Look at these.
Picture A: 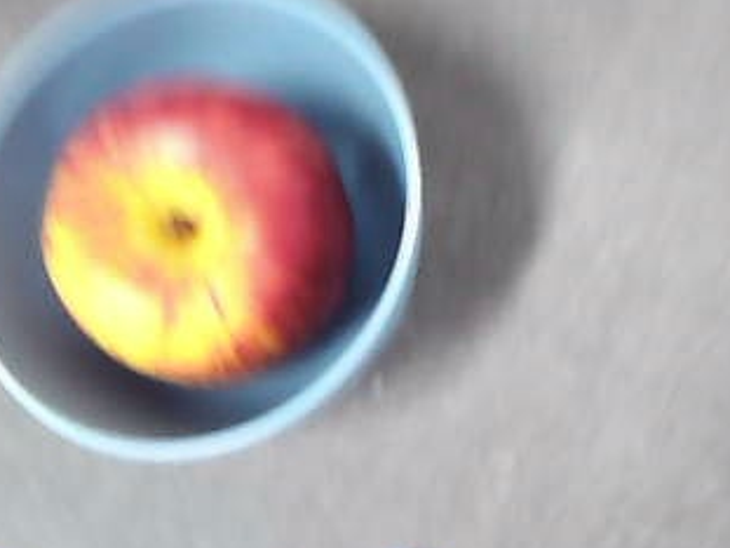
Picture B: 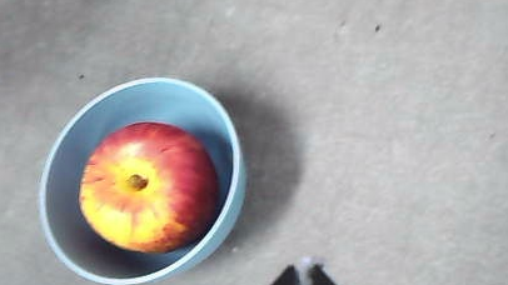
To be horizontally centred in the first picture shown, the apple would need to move right.
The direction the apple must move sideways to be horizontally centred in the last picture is right.
